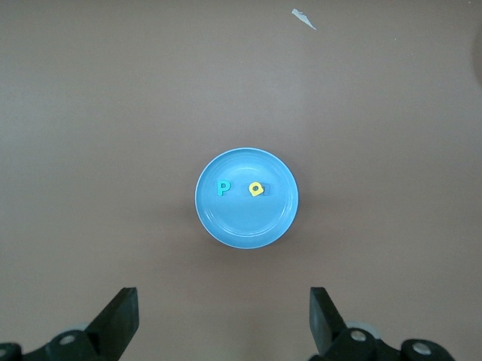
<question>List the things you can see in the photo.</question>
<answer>Round plate, two small letters, white scrap, two dark gripper fingers</answer>
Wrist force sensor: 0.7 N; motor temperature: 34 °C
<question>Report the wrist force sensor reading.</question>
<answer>0.7 N</answer>
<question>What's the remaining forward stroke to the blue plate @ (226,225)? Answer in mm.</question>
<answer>413</answer>
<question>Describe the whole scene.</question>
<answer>A round blue plate sits on a plain brownish-grey surface, with a small light-blue letter and a small yellow letter on it. Two dark gripper fingers reach in from the bottom corners, and a small whitish scrap lies near the top edge.</answer>
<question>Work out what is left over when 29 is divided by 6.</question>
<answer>5</answer>
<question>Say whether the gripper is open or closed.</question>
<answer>The gripper is open, with its two fingers spread wide apart.</answer>
